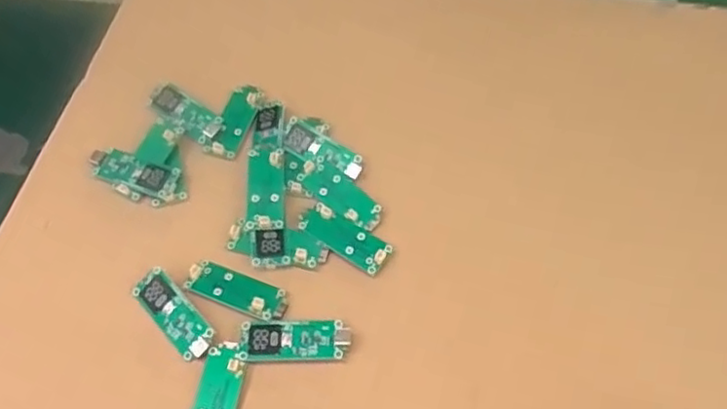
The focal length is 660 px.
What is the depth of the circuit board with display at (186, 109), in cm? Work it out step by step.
Endpoints: (153, 92), (215, 134)
True size ≈ 4.3 cm
Apparent size = √((215 - 153)² + (134 - 92)²) = 75 px
Depth = focal length × true size / apparent size = 660 × 4.3 / 75 = 37.8 cm
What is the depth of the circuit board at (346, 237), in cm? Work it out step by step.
Endpoints: (303, 211), (384, 263)
True size ≈ 4.8 cm
Apparent size = √((384 - 303)² + (263 - 211)²) = 96 px
Depth = focal length × true size / apparent size = 660 × 4.8 / 96 = 33.0 cm
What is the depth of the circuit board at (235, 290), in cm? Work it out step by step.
Endpoints: (188, 271), (286, 309)
True size ≈ 5.1 cm
Apparent size = √((286 - 188)² + (309 - 271)²) = 105 px
Depth = focal length × true size / apparent size = 660 × 5.1 / 105 = 32.1 cm
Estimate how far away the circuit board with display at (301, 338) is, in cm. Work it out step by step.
Endpoints: (238, 342), (351, 339)
True size ≈ 5.3 cm
Apparent size = √((351 - 238)² + (342 - 339)²) = 113 px
Depth = focal length × true size / apparent size = 660 × 5.3 / 113 = 31.0 cm
